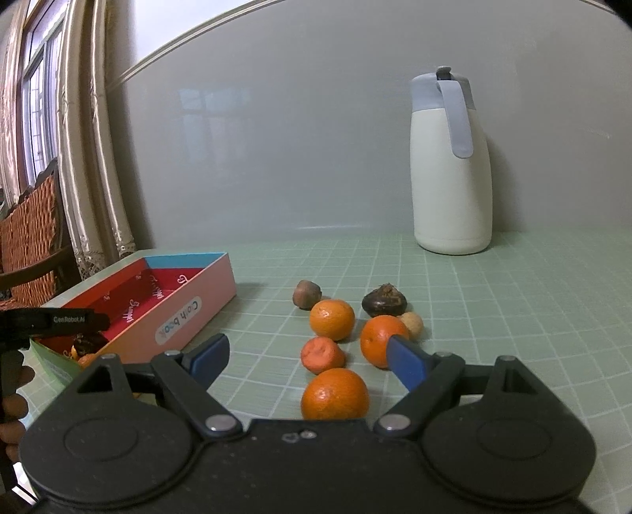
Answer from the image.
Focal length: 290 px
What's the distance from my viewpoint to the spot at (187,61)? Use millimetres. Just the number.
535

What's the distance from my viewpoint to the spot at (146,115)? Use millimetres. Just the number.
626

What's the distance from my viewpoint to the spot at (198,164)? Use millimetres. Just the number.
628

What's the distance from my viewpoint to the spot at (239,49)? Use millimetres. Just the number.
491

